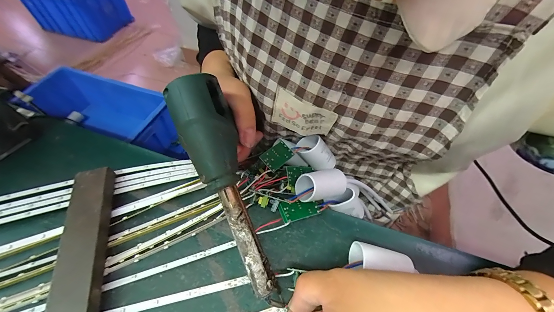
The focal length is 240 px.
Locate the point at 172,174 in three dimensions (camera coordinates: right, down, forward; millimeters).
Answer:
(-111, 20, 253)

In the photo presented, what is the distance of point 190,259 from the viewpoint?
0.204 meters

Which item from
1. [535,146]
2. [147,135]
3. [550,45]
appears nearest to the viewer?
[550,45]

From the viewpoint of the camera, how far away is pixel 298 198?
21.9 cm

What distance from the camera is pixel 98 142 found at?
289 millimetres

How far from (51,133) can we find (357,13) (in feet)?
1.168

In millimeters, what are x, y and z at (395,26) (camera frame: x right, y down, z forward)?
(81, -88, 162)

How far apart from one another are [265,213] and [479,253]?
883 mm

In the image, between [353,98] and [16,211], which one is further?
[16,211]

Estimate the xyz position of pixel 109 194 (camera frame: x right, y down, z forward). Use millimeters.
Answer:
(-159, 36, 224)

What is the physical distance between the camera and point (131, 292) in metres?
0.193

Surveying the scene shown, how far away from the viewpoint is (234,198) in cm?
17.2

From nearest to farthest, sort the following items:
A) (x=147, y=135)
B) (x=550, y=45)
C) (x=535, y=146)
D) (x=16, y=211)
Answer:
(x=550, y=45)
(x=535, y=146)
(x=16, y=211)
(x=147, y=135)

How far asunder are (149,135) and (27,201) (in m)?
0.564

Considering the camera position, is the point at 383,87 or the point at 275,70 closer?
the point at 383,87

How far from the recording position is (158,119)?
76.3cm

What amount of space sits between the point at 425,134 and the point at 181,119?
0.191 m

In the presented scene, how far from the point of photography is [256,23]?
20.4 centimetres

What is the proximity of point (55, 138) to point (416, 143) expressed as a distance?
0.396m

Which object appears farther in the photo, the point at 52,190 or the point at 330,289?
the point at 52,190

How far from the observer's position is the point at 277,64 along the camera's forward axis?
0.683ft

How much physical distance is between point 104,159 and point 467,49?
34.6 centimetres

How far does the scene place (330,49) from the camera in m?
0.184
